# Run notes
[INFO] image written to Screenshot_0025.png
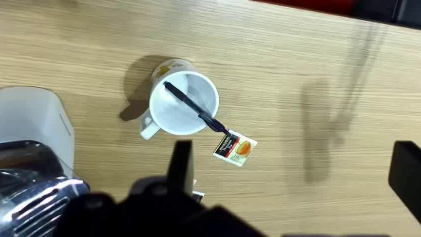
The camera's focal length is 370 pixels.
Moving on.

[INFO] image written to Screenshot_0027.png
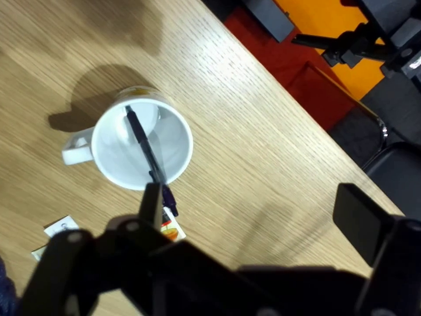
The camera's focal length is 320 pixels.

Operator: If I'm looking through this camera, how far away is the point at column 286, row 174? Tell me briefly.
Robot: 449 mm, roughly.
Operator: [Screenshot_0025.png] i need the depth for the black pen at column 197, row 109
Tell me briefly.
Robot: It's 514 mm away.
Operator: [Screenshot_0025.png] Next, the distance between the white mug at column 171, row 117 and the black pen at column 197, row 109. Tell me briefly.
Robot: Somewhere around 39 mm.
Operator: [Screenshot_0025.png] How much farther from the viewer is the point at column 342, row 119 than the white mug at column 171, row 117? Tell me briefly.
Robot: Roughly 166 mm.
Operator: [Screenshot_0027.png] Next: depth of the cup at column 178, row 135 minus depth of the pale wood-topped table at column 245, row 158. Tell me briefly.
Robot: My estimate is -101 mm.
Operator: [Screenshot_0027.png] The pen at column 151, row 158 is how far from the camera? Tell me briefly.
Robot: The depth is 318 mm.
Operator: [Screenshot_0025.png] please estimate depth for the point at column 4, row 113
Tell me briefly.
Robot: Somewhere near 424 mm.
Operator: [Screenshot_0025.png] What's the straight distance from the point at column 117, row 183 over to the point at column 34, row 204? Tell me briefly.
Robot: Close to 283 mm.
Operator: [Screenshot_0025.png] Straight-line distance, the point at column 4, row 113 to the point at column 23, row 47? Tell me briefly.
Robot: It's about 117 mm.
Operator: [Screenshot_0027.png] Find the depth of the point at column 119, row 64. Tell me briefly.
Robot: Maybe 336 mm.
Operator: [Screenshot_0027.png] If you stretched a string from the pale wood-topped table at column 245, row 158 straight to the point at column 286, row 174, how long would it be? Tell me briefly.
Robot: Looks like 67 mm.
